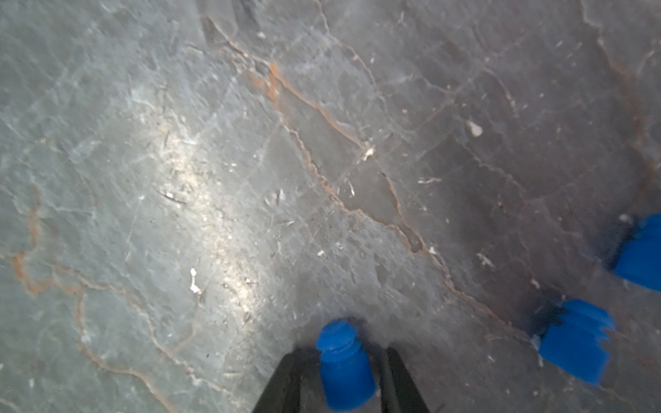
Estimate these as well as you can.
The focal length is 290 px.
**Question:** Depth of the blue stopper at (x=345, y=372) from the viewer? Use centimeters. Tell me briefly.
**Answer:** From where the picture was taken, the blue stopper at (x=345, y=372) is about 8.9 centimeters away.

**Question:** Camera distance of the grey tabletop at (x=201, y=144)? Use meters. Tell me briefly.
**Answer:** The grey tabletop at (x=201, y=144) lies at roughly 0.093 meters from the camera.

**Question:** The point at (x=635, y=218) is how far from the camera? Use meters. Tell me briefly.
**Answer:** The point at (x=635, y=218) is at a depth of 0.092 meters.

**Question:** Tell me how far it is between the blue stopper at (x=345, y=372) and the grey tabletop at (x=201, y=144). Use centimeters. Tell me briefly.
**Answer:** Going straight from the blue stopper at (x=345, y=372) to the grey tabletop at (x=201, y=144) covers 8.2 centimeters.

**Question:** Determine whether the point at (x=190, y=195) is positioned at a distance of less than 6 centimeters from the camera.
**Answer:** no

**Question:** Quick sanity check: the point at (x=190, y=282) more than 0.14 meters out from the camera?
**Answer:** no

